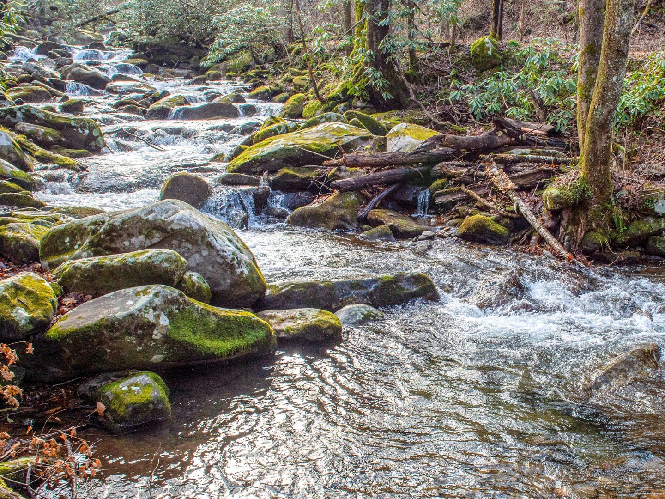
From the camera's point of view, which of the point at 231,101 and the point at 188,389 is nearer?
the point at 188,389

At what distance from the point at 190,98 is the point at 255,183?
492 inches

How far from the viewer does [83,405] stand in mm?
4334

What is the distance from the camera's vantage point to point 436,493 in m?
3.36

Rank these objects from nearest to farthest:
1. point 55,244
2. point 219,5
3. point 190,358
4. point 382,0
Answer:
1. point 190,358
2. point 55,244
3. point 382,0
4. point 219,5

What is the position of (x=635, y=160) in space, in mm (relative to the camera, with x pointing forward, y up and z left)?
(10166, 1884, -6393)

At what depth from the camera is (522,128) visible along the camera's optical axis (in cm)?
1152

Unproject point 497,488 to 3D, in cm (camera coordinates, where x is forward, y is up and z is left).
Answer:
(339, -166, -115)

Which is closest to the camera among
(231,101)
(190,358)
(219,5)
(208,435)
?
(208,435)

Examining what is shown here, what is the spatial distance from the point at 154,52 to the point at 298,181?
24721 millimetres

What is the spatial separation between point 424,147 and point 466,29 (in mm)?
16739

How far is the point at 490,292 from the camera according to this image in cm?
713

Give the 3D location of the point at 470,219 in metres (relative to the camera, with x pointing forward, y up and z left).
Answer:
(9.70, 0.60, -2.74)

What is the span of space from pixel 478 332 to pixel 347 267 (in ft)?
9.36

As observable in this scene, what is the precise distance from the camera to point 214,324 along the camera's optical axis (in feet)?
16.8

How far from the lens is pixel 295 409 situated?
14.6ft

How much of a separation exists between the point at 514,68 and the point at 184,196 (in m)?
11.9

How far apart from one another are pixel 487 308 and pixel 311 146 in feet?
24.4

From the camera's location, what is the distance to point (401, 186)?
11.7 meters

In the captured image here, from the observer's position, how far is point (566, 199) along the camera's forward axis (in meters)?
8.22

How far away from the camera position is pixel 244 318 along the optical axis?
17.7 feet

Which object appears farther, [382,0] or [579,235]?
[382,0]
